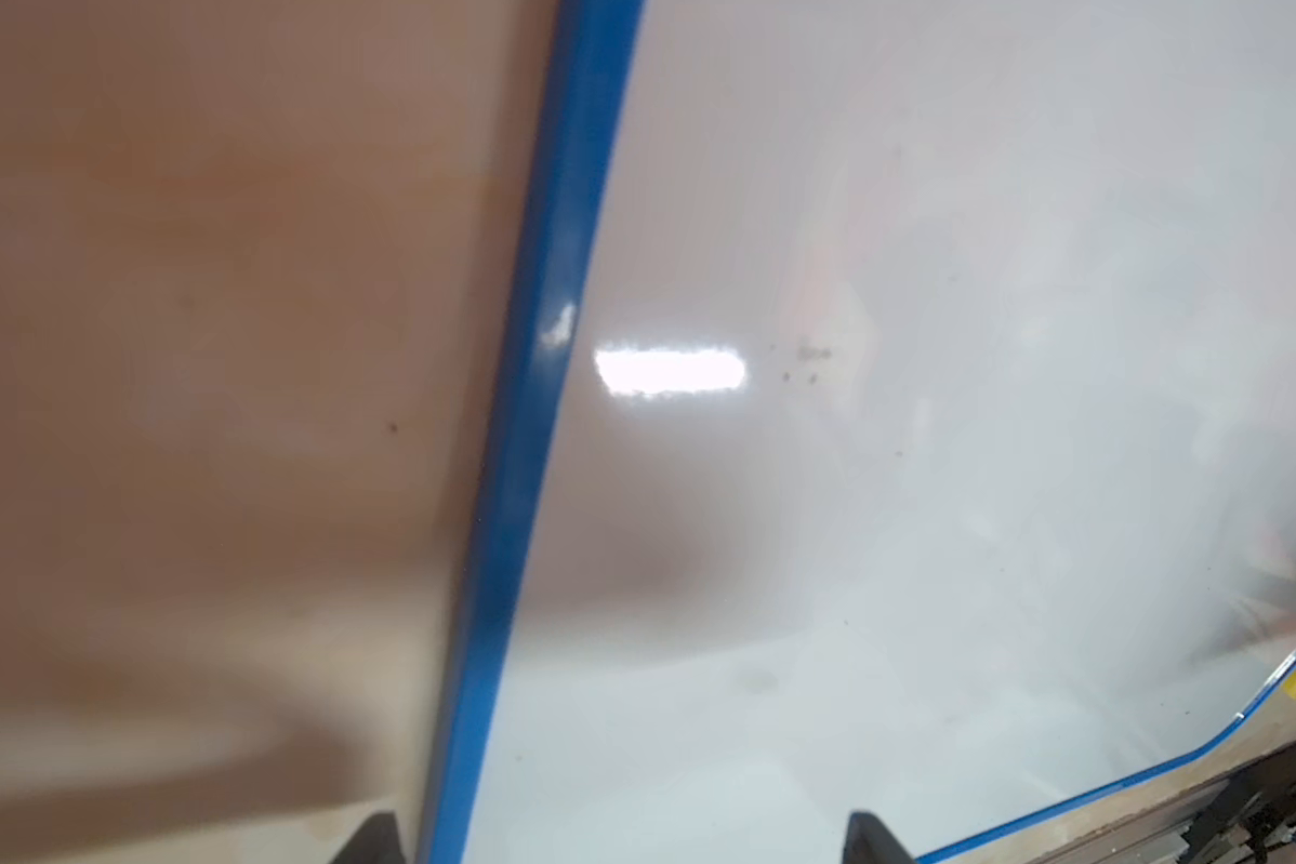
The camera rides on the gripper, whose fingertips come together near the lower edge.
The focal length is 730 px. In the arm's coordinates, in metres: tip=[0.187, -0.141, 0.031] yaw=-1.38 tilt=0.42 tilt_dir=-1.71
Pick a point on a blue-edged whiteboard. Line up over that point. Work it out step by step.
Blue-edged whiteboard: at (1120, 177)
Where the gripper would land: (579, 717)
Gap right in the picture: about 0.072 m
Gap up in the picture: about 0.069 m
Picture right, in the arm's axes = (cos(yaw), sin(yaw)) = (cos(-1.38), sin(-1.38)) = (0.190, -0.982)
Picture up, in the arm's axes = (-sin(yaw), cos(yaw)) = (0.982, 0.190)
Move = gap right * picture right + gap up * picture up = 0.072 * (0.190, -0.982) + 0.069 * (0.982, 0.190) = (0.081, -0.058) m
Target = tip + move = (0.187, -0.141) + (0.081, -0.058) = (0.268, -0.199) m
Distance to move = sqrt(0.081^2 + (-0.058)^2) = 0.100 m
Lined up already (within 0.02 m)? 0.100 >= 0.02, so no
